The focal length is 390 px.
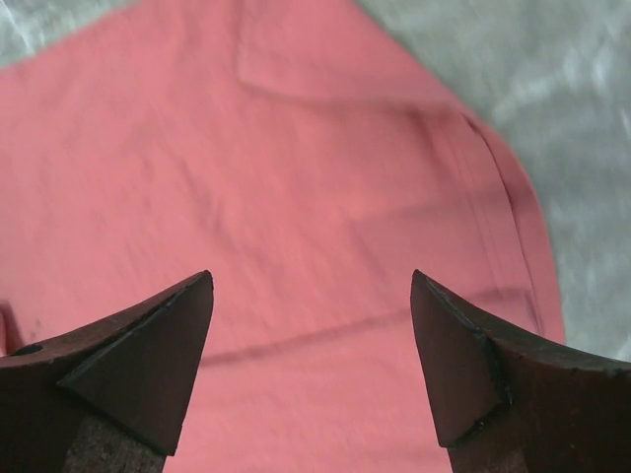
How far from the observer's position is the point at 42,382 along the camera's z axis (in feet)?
0.198

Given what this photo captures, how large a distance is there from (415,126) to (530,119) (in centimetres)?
6.4

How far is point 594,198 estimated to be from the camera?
0.222 m

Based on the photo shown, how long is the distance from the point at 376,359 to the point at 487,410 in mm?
197

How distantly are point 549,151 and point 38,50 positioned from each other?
327 mm

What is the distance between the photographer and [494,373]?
7.4 centimetres

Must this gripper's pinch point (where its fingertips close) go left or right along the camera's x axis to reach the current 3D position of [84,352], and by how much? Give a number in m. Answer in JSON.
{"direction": "left", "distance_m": 0.041}

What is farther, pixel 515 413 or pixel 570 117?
pixel 570 117

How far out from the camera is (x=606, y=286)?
23.2 centimetres

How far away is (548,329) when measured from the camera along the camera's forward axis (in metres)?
0.244

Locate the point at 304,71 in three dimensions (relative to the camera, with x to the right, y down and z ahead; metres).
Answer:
(-0.011, -0.097, 0.230)

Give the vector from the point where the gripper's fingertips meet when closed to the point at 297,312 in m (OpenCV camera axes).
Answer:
(-0.013, 0.036, 0.119)

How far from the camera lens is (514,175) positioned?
0.741ft

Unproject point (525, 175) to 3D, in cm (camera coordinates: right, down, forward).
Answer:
(11.8, -3.4, 22.5)

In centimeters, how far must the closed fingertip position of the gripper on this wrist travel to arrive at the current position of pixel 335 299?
11.6

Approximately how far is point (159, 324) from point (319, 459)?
9.79 inches

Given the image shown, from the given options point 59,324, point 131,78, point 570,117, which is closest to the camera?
point 570,117

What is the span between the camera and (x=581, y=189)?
0.222m

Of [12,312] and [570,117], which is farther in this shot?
[12,312]

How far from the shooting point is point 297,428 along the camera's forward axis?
292mm

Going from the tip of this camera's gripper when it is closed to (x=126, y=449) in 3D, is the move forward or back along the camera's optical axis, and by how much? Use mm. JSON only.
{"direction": "back", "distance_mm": 63}

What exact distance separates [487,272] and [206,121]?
20.1cm

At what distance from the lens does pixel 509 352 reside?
0.242ft

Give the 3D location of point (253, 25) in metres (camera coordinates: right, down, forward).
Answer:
(-0.041, -0.124, 0.228)

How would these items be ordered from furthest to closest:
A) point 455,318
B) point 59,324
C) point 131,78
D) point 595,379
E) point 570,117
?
point 59,324 > point 131,78 > point 570,117 > point 455,318 > point 595,379

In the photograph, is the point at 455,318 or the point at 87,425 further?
the point at 455,318

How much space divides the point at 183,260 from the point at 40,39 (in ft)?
0.560
